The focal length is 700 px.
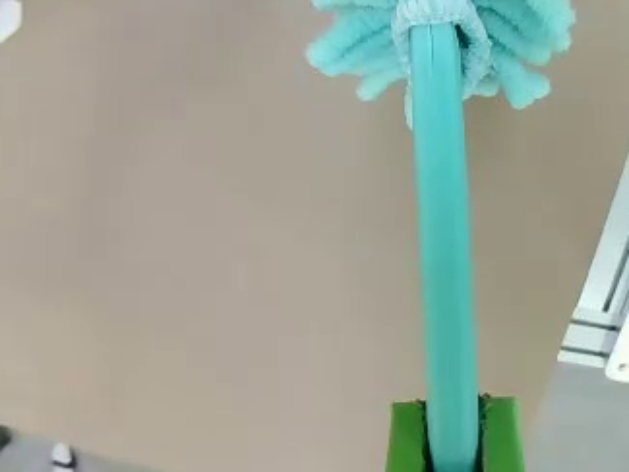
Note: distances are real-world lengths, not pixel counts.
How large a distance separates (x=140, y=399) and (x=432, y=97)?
449 millimetres

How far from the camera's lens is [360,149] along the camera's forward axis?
410 mm

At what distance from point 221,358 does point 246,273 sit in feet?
0.239

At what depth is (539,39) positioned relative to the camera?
0.140m

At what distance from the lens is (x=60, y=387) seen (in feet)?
1.735

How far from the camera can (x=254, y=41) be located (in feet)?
1.286

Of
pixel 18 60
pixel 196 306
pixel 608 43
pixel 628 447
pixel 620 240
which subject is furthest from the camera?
pixel 628 447

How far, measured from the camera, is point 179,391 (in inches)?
20.04

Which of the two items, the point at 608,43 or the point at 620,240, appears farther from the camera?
the point at 620,240

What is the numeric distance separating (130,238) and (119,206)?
0.024 meters

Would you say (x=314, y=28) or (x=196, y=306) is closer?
(x=314, y=28)

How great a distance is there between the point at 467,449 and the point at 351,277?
1.063 ft

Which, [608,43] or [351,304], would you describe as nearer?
[608,43]

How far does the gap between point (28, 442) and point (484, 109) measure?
1836 mm

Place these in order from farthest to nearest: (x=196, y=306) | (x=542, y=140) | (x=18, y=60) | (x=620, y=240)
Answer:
(x=620, y=240) > (x=196, y=306) > (x=18, y=60) > (x=542, y=140)

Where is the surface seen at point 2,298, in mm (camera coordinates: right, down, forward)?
(-238, 47, 500)

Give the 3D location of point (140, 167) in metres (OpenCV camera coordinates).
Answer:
(-0.111, -0.043, 0.436)

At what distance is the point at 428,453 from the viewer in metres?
0.127

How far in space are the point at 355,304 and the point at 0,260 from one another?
0.858ft

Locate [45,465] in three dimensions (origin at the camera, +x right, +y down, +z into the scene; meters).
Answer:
(-0.755, 0.620, 1.781)

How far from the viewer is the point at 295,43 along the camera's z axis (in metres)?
0.389

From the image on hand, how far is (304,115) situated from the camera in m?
0.406

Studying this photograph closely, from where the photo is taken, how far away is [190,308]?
0.476m
